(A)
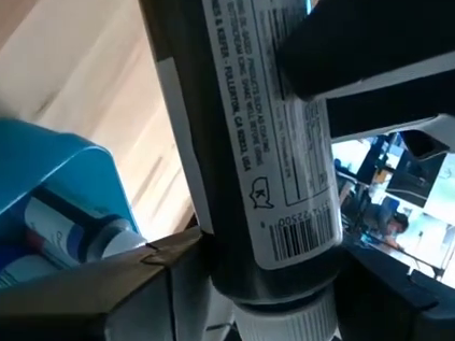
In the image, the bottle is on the left.
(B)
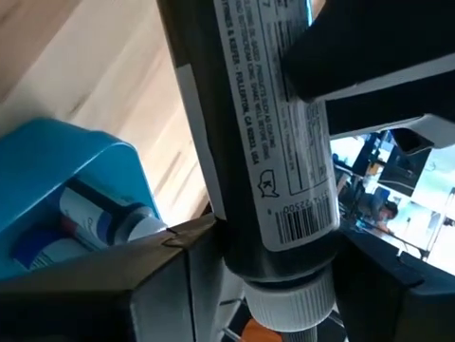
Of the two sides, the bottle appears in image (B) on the left.
